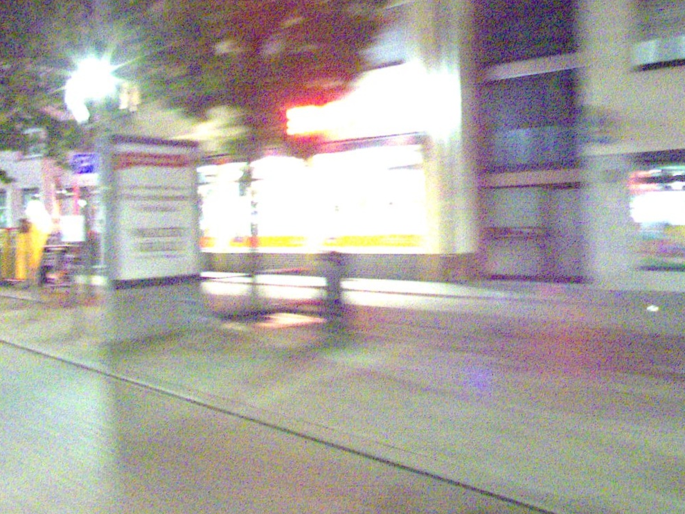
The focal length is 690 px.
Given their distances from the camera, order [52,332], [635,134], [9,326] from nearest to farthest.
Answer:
[52,332], [9,326], [635,134]

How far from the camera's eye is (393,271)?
16.6 m

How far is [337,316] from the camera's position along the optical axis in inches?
386

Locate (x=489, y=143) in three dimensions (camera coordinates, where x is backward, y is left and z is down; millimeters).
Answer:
(-15622, -3422, -2564)

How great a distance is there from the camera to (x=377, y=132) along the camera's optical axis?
54.7ft

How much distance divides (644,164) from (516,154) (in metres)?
3.29

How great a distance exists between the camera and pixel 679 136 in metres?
11.8

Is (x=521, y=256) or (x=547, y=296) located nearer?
(x=547, y=296)

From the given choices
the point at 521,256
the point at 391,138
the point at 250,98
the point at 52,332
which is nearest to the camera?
the point at 250,98

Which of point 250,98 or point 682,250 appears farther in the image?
point 682,250

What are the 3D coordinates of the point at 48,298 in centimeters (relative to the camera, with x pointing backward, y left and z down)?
(-1621, 630, 83)

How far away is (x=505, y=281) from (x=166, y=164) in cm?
848

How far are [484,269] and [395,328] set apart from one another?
6341 mm

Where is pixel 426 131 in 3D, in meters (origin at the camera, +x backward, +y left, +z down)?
(-15.48, -1.92, -2.77)

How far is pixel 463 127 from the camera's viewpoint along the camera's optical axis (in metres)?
15.4

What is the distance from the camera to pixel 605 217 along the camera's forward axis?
12910 mm

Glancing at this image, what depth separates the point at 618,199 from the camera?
41.7 ft

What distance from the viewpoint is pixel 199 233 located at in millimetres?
10005

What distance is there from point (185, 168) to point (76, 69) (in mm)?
13921

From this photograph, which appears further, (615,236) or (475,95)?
(475,95)

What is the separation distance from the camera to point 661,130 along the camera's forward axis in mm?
12038

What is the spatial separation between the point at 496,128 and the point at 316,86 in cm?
718

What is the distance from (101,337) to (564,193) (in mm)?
9405
